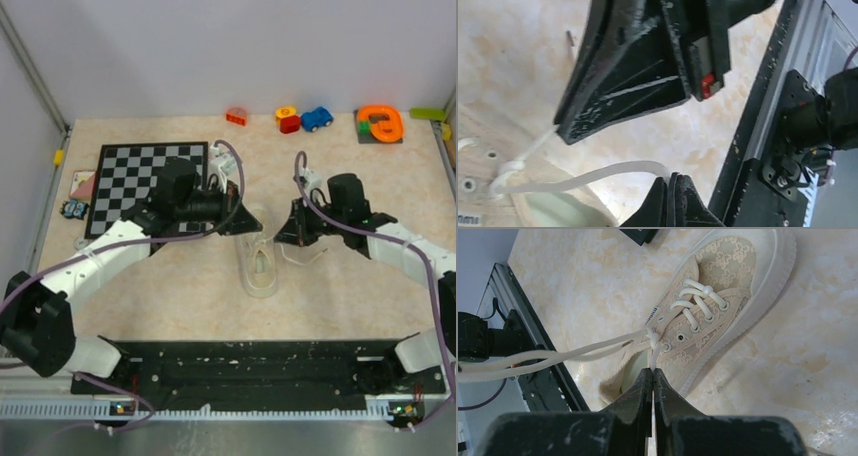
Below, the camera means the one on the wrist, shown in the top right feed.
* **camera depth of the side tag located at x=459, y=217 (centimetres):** 24
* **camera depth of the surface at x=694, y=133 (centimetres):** 45
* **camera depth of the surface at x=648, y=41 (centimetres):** 20
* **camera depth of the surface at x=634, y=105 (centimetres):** 23
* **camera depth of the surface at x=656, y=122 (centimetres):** 42
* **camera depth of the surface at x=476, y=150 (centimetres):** 26
